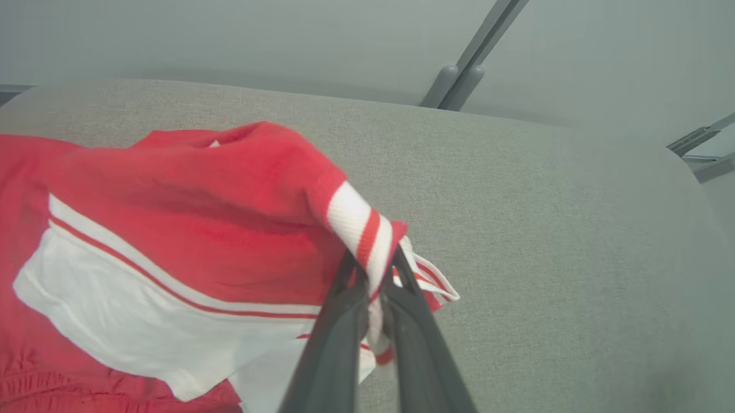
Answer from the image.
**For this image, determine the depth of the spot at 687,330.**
Around 37.2 cm

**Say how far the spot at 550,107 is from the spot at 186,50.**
Around 85.1 cm

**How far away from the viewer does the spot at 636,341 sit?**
Around 33.8 cm

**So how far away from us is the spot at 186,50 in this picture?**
Around 54.5 cm

